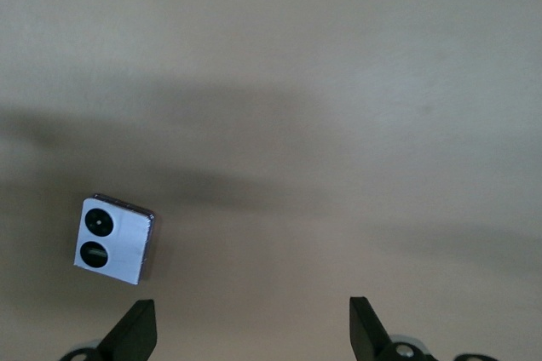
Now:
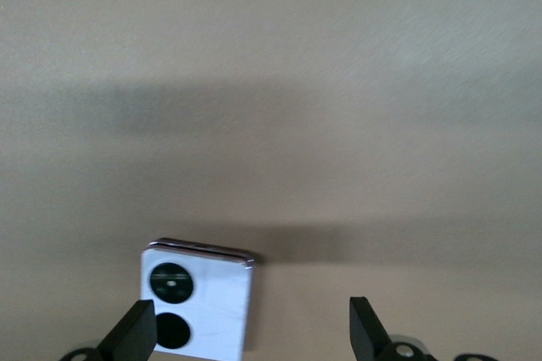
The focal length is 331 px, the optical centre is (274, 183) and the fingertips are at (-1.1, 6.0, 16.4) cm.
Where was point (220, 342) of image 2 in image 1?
[125, 268]
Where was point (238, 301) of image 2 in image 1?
[140, 242]
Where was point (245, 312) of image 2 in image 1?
[144, 249]
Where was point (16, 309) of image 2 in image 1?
out of view
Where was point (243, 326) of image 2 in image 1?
[142, 259]
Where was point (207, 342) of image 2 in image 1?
[117, 266]
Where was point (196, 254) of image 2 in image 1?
[118, 206]
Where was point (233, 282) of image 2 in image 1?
[138, 228]
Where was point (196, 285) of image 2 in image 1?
[115, 226]
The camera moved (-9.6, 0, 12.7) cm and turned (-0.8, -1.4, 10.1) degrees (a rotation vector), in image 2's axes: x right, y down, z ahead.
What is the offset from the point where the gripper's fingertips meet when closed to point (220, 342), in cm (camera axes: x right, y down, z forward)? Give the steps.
Same point in image 1: (125, 268)
Lens distortion: small
Corrected for the turn = (125, 268) rotated by (0.8, 1.4, -10.1) degrees = (152, 286)
Disparity in x = 152 - 220 = -68 px
Pixels from centre = 152 - 274 = -122 px
Depth = (focal length * move right - pixels from centre * move ahead) / disparity = (331 * (-9.6) - (-122) * 12.7) / (-68) = (-3177.6 - (-1549.4)) / (-68) = -1628.2 / (-68) = 23.9 cm
Right of the camera ~ -4.0 cm
Down from the camera ~ 11.7 cm
From the fingertips = (right, down, depth) - fingertips = (-4.0, 11.7, 23.9) - (-1.1, 6.0, 16.4) = (-2.9, 5.7, 7.5) cm
Between the fingers? no
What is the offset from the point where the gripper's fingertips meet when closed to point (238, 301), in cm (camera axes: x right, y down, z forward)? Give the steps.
Same point in image 1: (140, 242)
Lens distortion: small
Corrected for the turn = (140, 242) rotated by (0.8, 1.4, -10.1) degrees = (161, 258)
Disparity in x = 161 - 238 = -77 px
Pixels from centre = 161 - 274 = -113 px
Depth = (focal length * move right - pixels from centre * move ahead) / disparity = (331 * (-9.6) - (-113) * 12.7) / (-77) = (-3177.6 - (-1435.1)) / (-77) = -1742.5 / (-77) = 22.6 cm
Right of the camera = (x - centre x) * depth / focal length = (238 - 274) * 22.6 / 331 = -2.5 cm
Down from the camera = (y - centre y) * depth / focal length = (301 - 183) * 22.6 / 331 = 8.1 cm
From the fingertips = (right, down, depth) - fingertips = (-2.5, 8.1, 22.6) - (-1.1, 6.0, 16.4) = (-1.4, 2.1, 6.2) cm
Between the fingers? no
